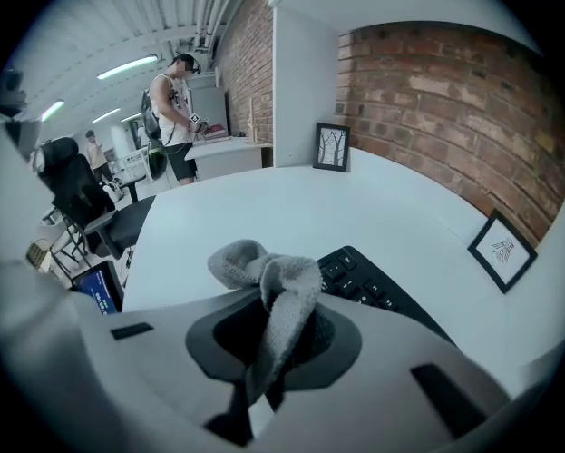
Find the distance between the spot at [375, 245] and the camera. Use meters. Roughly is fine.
0.18
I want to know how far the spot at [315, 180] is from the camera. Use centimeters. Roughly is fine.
35
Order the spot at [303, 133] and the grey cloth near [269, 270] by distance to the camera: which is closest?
grey cloth near [269, 270]
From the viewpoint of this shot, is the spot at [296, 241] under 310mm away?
yes
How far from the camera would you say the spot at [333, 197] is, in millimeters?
283
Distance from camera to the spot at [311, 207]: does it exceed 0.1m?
yes
